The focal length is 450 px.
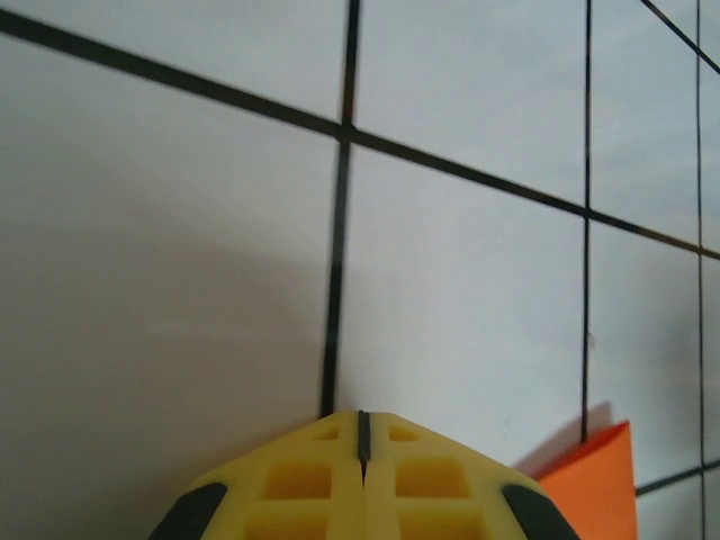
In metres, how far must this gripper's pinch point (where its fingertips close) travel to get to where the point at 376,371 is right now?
0.014

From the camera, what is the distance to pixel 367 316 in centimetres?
10.0

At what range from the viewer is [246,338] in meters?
0.084

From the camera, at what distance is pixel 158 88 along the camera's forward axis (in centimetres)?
7.8

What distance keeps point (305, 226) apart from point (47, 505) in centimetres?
6.3

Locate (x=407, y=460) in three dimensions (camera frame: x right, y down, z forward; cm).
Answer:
(0.8, 3.0, 7.2)

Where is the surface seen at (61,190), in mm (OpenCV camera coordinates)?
(-46, -13, 69)

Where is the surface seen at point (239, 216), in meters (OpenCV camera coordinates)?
(-0.023, -0.011, 0.085)

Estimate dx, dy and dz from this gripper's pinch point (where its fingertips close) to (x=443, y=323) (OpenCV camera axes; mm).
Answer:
(20, -21, 20)

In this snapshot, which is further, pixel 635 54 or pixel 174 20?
pixel 635 54

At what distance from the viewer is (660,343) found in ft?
0.595

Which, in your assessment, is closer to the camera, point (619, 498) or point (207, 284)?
point (207, 284)

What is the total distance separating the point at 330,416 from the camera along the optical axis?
8.7 cm

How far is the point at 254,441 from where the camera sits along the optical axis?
84 millimetres

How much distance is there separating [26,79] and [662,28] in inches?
9.38

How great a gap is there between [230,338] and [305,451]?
2.5 cm

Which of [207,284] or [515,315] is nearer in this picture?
[207,284]

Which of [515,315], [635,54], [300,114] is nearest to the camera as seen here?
[300,114]

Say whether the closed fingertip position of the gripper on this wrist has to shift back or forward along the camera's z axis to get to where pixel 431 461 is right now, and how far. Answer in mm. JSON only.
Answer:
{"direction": "back", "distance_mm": 22}

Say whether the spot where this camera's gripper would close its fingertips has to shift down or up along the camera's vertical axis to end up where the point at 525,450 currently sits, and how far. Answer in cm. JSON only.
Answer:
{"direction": "down", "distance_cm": 1.8}

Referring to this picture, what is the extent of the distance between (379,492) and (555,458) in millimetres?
98

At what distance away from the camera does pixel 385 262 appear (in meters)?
0.104

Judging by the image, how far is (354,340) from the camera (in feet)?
0.322

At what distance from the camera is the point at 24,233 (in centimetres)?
6.6

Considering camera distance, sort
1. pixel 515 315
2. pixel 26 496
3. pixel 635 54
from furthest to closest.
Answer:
pixel 635 54
pixel 515 315
pixel 26 496

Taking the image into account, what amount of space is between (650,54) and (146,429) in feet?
0.753
